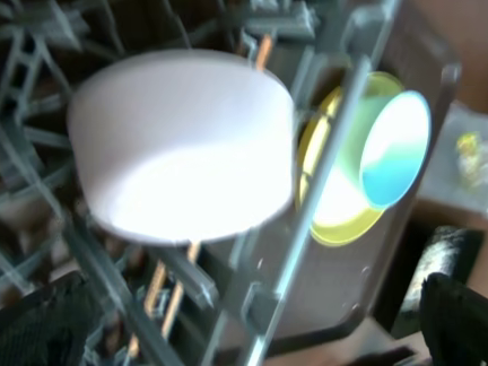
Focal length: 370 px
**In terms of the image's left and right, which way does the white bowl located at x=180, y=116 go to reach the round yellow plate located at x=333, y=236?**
Right

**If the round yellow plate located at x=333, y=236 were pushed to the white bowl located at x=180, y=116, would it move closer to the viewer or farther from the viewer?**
Closer

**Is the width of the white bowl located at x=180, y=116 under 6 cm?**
Nope

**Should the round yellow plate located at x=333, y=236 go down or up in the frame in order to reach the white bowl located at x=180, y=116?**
Up

